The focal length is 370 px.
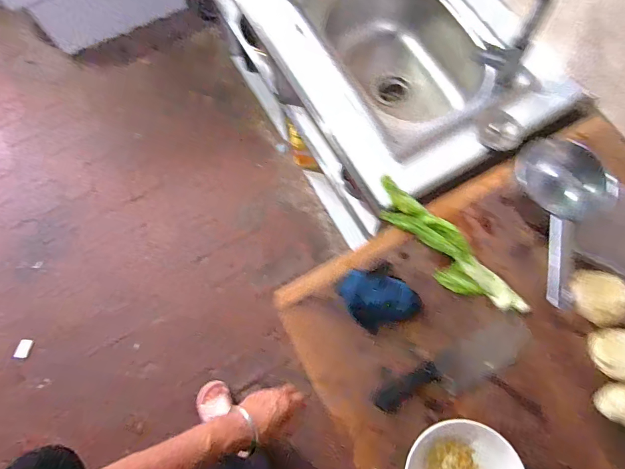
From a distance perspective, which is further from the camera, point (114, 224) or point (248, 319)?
point (114, 224)

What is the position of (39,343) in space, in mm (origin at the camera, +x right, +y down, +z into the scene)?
(-972, 388, 1376)

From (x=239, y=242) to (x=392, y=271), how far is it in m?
0.952

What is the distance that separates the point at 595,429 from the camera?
56.7 cm

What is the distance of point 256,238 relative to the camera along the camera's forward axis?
1487 mm

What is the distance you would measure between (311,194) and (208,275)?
50.2 centimetres

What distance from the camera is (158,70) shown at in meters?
1.970

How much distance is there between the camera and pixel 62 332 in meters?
1.392

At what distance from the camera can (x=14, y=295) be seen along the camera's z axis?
148.2 centimetres

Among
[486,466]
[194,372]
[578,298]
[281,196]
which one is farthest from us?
[281,196]

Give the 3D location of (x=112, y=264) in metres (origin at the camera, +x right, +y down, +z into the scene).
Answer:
(-0.777, 0.118, 1.490)

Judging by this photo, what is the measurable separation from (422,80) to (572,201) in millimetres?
476

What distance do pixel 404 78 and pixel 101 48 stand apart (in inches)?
63.22

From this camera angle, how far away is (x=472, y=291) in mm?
622

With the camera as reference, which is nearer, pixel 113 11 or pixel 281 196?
pixel 281 196

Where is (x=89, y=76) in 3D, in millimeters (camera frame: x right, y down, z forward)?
(-1094, -781, 1890)

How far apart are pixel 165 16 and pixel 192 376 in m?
1.608

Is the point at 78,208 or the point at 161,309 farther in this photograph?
the point at 78,208

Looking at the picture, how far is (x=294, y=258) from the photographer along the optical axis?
1.442m

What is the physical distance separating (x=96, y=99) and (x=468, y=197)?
1.816 meters

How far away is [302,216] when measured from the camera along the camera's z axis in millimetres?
1484

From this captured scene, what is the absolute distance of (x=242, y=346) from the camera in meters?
1.351

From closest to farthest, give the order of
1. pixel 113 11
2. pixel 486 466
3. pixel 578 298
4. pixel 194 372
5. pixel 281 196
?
pixel 486 466 < pixel 578 298 < pixel 194 372 < pixel 281 196 < pixel 113 11
